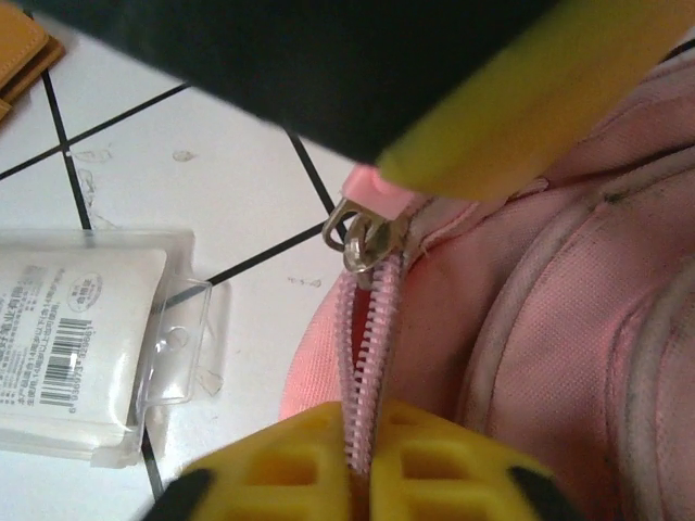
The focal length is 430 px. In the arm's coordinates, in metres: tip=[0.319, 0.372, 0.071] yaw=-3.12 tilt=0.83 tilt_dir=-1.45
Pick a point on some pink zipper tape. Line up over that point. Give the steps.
Pink zipper tape: pixel (364, 358)
Spot straight below the gripper: (374, 423)
Gap right in the image ≈ 0.004 m
Gap up in the image ≈ 0.011 m
Image right, in the arm's axes = (cos(yaw), sin(yaw)) = (cos(-3.12), sin(-3.12)) = (-1.000, -0.022)
Image up, in the arm's axes = (-sin(yaw), cos(yaw)) = (0.022, -1.000)
Move = gap right · image right + gap up · image up = 0.004 · (-1.000, -0.022) + 0.011 · (0.022, -1.000) = (-0.004, -0.011) m
New position = tip + move = (0.319, 0.372) + (-0.004, -0.011) = (0.315, 0.361) m
Distance to move = √((-0.004)² + (-0.011)²) = 0.012 m
Already lined up (within 0.02 m)? 0.012 < 0.02, so yes
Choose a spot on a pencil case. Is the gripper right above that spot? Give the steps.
Pencil case: pixel (543, 315)
Spot straight below the gripper: (374, 423)
Gap right in the image ≈ 0.041 m
Gap up in the image ≈ 0.022 m
Image right, in the arm's axes = (cos(yaw), sin(yaw)) = (cos(-3.12), sin(-3.12)) = (-1.000, -0.022)
Image up, in the arm's axes = (-sin(yaw), cos(yaw)) = (0.022, -1.000)
Move = gap right · image right + gap up · image up = 0.041 · (-1.000, -0.022) + 0.022 · (0.022, -1.000) = (-0.041, -0.023) m
New position = tip + move = (0.319, 0.372) + (-0.041, -0.023) = (0.278, 0.349) m
Distance to move = √((-0.041)² + (-0.023)²) = 0.047 m
Lined up (within 0.02 m)? 0.047 ≥ 0.02, so no
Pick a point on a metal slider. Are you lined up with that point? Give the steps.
Metal slider: pixel (364, 233)
Spot straight below the gripper: (374, 423)
Gap right in the image ≈ 0.006 m (as if seen from straight overhead; perspective puts the point's pixel left of the landing spot)
Gap up in the image ≈ 0.030 m
Image right, in the arm's axes = (cos(yaw), sin(yaw)) = (cos(-3.12), sin(-3.12)) = (-1.000, -0.022)
Image up, in the arm's axes = (-sin(yaw), cos(yaw)) = (0.022, -1.000)
Move = gap right · image right + gap up · image up = 0.006 · (-1.000, -0.022) + 0.030 · (0.022, -1.000) = (-0.005, -0.030) m
New position = tip + move = (0.319, 0.372) + (-0.005, -0.030) = (0.314, 0.342) m
Distance to move = √((-0.005)² + (-0.030)²) = 0.030 m
Lined up (within 0.02 m)? 0.030 ≥ 0.02, so no
